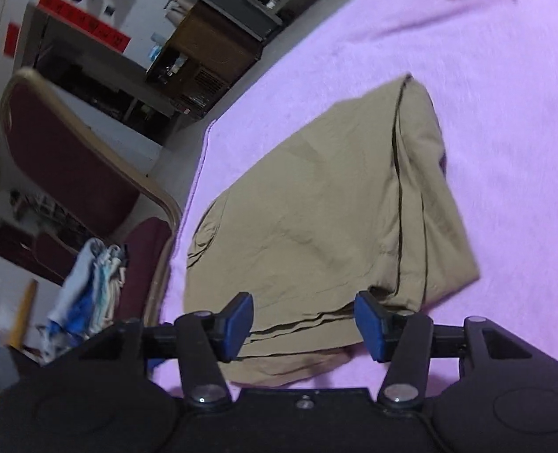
How far is it from the spot at pixel (249, 107) over to the spot at pixel (382, 120), in mm? Digits only. -> 403
What depth does the camera see the spot at pixel (255, 55) at, in mm? Digits only. -> 2074
What's the z-distance of the spot at pixel (133, 61) from the camera, in mm? Digits only. -> 2432
Check whether the distance from the camera to the spot at pixel (249, 107) exceeds 250 mm. True or false? -> true
Along the viewing direction, how far away is the spot at pixel (475, 201), in mm? Digits only. -> 191
